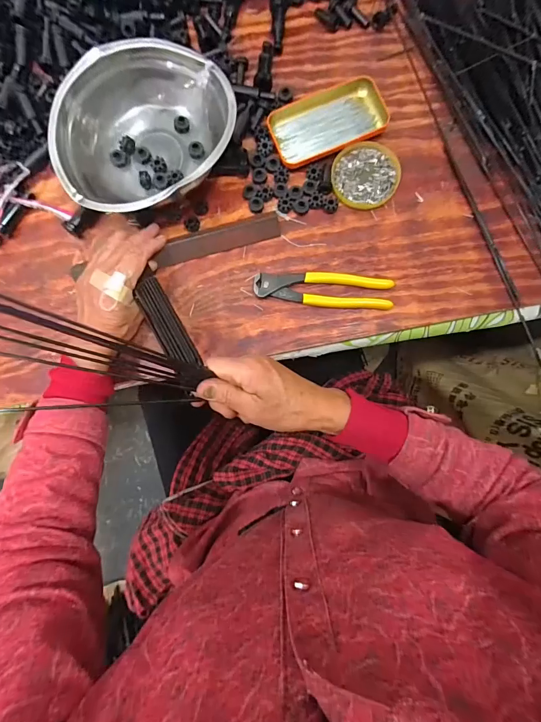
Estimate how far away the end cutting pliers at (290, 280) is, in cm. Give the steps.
Edges: (253, 290), (392, 302)
Physical span parallel to the image plane ≈ 16.8 cm
Apparent span = √((392 − 253)² + (302 − 290)²) = 140 px
Focal length ≈ 360 px
Distance from the camera = focal length × physical span / apparent span = 360 × 16.8 / 140 = 43.2 cm
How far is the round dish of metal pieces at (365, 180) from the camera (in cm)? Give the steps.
Edges: (330, 177), (401, 177)
Physical span parallel to the image plane ≈ 8.9 cm
Apparent span = 401 − 330 = 71 px
Distance from the camera = focal length × physical span / apparent span = 360 × 8.9 / 71 = 45.1 cm
